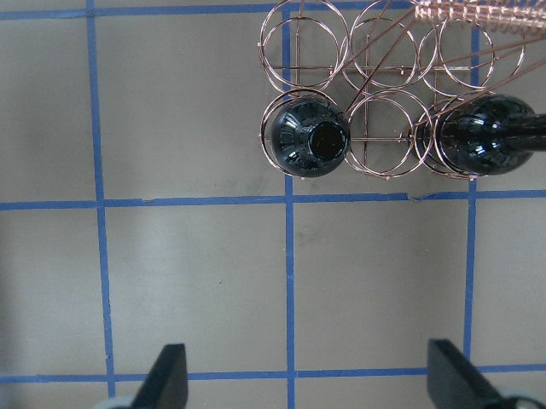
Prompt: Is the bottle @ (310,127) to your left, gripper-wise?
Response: No.

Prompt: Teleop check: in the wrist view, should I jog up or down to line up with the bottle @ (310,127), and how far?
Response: 99 mm up.

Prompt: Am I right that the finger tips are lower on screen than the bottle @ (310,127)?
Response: Yes.

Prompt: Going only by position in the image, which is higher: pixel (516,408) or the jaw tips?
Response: The jaw tips.

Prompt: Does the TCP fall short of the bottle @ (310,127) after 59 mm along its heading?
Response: Yes.

